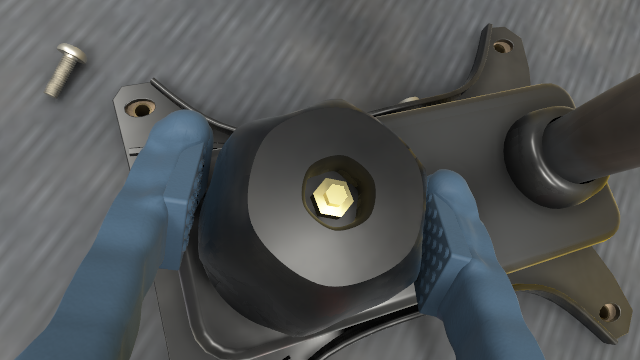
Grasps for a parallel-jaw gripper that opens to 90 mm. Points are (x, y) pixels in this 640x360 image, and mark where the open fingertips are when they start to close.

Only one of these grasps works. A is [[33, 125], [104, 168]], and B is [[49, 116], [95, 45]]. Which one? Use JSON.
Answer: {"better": "B", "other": "misses"}

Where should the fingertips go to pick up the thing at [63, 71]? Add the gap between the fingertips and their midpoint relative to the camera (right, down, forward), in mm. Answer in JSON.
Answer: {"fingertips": [[30, 51], [97, 94]], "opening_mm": 35, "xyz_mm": [-115, -48, 192]}

